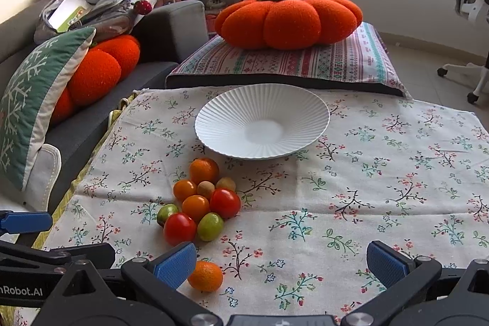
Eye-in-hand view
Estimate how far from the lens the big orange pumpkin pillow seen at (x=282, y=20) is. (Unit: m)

Roughly 0.471m

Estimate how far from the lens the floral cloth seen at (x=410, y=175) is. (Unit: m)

Roughly 0.359m

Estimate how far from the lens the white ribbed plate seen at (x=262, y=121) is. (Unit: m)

Roughly 0.453m

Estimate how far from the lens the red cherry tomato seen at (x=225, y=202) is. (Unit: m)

Roughly 0.311m

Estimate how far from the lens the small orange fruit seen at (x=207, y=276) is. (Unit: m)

Roughly 0.243m

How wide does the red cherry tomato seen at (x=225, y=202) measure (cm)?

Roughly 4.0cm

